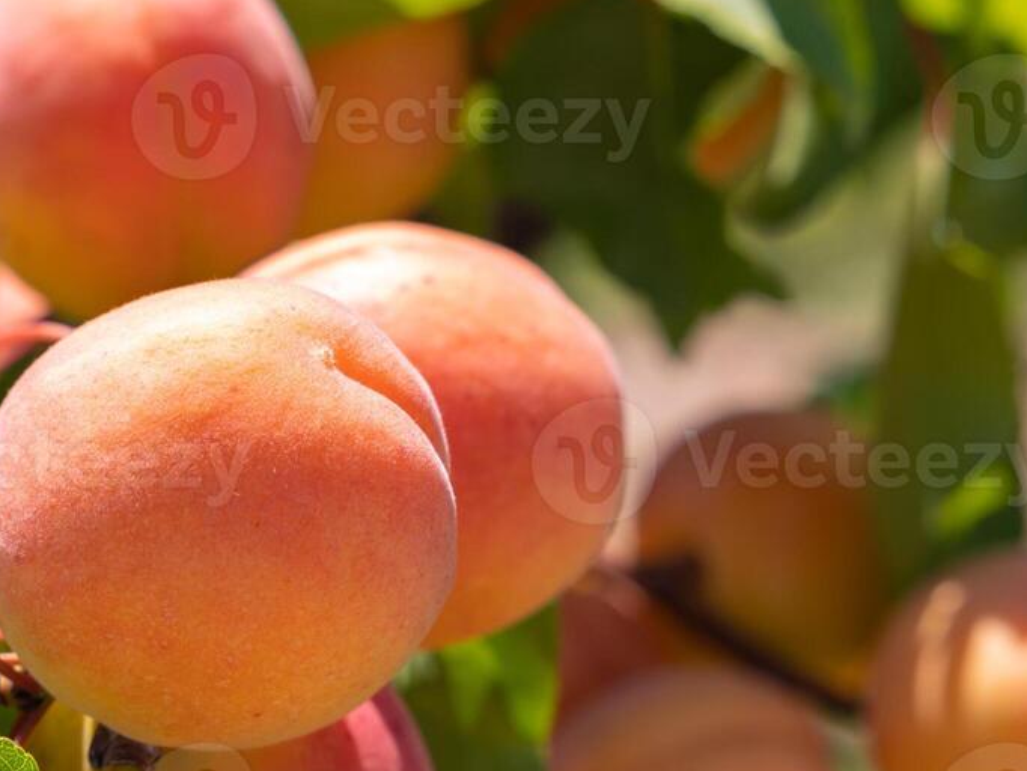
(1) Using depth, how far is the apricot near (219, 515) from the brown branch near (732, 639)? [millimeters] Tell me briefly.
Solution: ~182 millimeters
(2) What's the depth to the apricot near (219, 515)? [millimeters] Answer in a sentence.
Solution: The depth is 275 millimeters.
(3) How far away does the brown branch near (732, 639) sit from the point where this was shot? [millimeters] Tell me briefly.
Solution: About 441 millimeters from the camera.
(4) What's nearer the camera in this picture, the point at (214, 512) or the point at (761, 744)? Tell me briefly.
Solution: Looks like the point at (214, 512).
